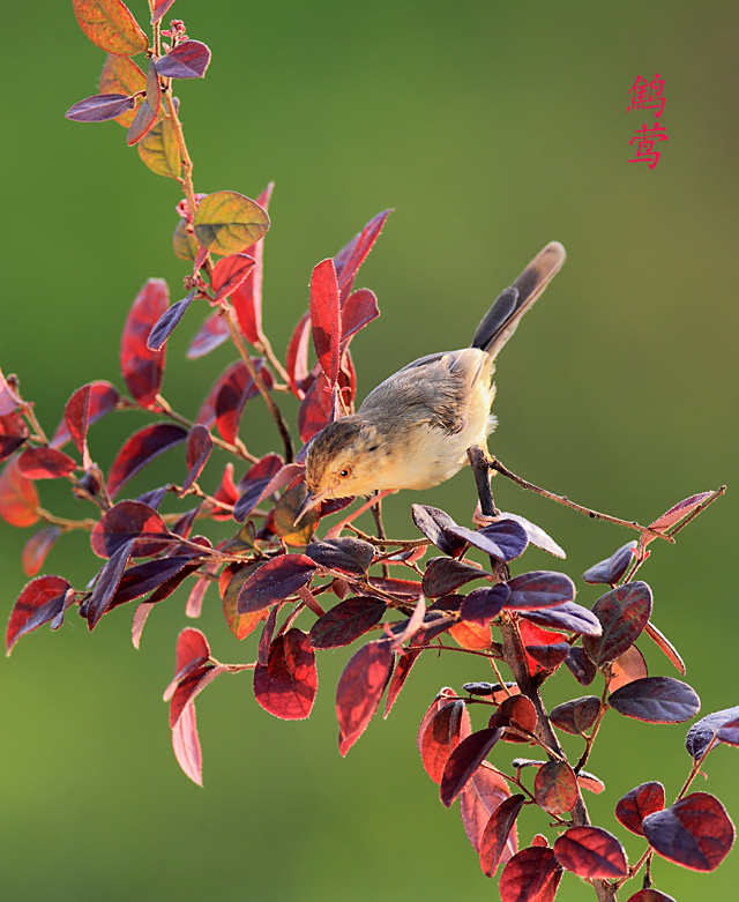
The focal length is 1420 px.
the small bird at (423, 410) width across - 33 millimeters
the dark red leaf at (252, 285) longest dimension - 43 millimeters
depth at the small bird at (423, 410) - 419 millimeters
